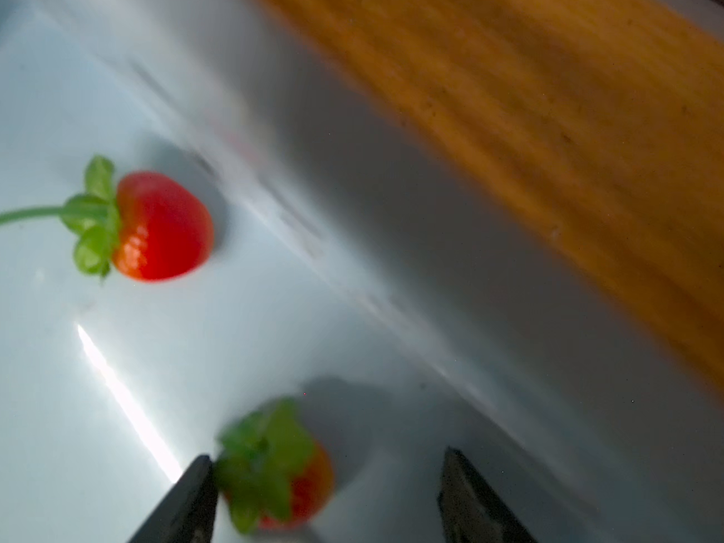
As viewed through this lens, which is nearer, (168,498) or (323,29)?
(168,498)

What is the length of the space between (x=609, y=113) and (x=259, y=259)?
142 mm

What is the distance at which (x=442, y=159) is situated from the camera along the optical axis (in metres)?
0.147

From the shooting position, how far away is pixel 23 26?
3.65 inches

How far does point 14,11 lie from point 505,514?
169mm

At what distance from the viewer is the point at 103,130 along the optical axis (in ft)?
0.318

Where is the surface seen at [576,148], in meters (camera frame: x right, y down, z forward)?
(0.079, -0.043, 0.152)

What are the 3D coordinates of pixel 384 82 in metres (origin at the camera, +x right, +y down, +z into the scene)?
(0.008, -0.071, 0.152)

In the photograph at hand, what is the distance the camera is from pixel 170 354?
0.333 feet

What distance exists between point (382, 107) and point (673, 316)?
0.123m

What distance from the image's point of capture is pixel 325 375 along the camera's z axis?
11.1 cm

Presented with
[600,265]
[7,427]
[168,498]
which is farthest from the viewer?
[600,265]

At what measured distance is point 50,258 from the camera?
3.83 inches

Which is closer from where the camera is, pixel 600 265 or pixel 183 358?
pixel 183 358

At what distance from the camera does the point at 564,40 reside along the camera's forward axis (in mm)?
159

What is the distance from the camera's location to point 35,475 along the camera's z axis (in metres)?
0.097

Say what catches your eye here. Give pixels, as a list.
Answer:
- long-stemmed strawberry [159,226]
